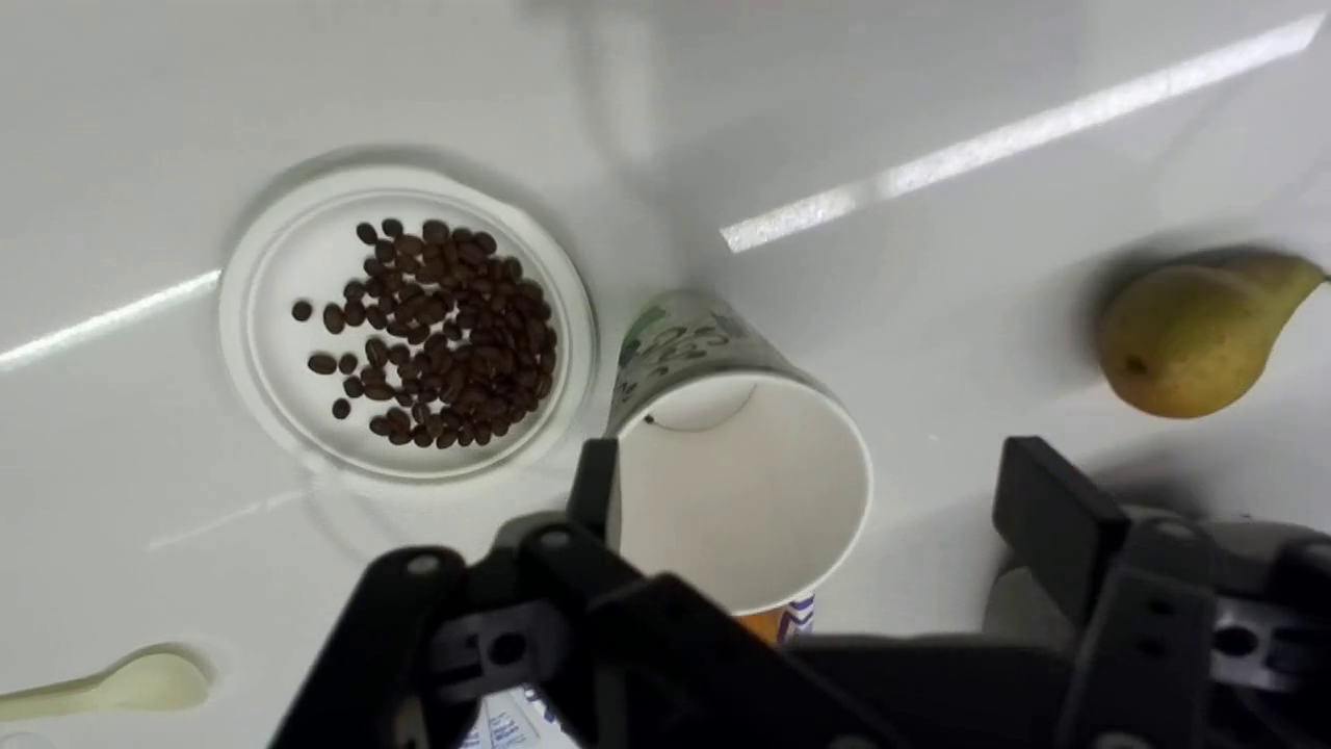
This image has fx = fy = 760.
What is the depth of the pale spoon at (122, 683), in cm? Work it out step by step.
Real size ≈ 8.9 cm
Edges: (27, 690), (207, 678)
Size in pixels = √((207 − 27)² + (690 − 678)²) = 180 px
Depth = focal length × real size ÷ size in pixels = 760 × 8.9 ÷ 180 = 37.6 cm
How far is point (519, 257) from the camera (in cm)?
31.6
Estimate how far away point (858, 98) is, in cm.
30.5
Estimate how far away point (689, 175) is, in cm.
31.2
